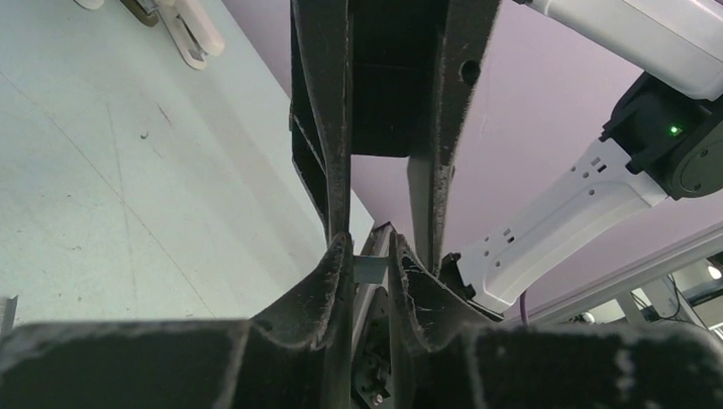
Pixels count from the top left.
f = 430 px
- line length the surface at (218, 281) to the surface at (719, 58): 40 cm
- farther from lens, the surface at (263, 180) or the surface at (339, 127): the surface at (263, 180)
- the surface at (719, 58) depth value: 28 cm
